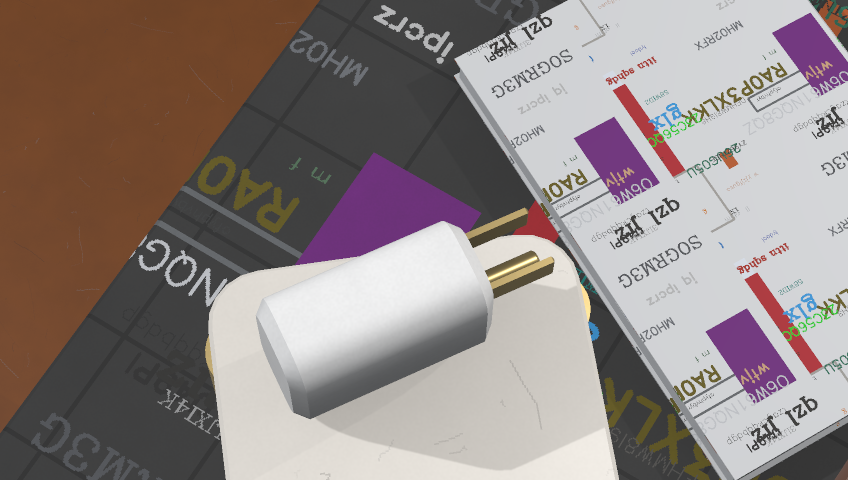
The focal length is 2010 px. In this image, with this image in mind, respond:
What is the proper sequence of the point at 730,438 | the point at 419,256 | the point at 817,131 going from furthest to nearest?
the point at 817,131
the point at 730,438
the point at 419,256

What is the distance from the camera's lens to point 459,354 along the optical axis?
0.45 metres

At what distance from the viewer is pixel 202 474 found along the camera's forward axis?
74.7 centimetres

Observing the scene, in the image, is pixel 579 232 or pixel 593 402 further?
pixel 579 232

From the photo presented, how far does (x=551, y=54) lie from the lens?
800 mm

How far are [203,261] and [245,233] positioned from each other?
20 millimetres

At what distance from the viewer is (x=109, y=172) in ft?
5.55

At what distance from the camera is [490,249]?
1.506 ft

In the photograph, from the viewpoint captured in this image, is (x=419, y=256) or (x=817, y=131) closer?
(x=419, y=256)

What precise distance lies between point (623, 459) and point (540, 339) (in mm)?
308

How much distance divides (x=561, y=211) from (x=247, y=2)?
1026mm

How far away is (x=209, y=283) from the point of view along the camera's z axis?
77.7cm

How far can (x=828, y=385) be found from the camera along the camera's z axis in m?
0.74

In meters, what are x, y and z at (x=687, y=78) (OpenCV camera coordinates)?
(0.104, -0.064, 0.796)

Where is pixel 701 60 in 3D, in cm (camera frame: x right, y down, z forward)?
(11.0, -7.1, 79.9)

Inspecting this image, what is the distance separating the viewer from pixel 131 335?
76.8cm

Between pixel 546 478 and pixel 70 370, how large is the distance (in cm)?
36.3

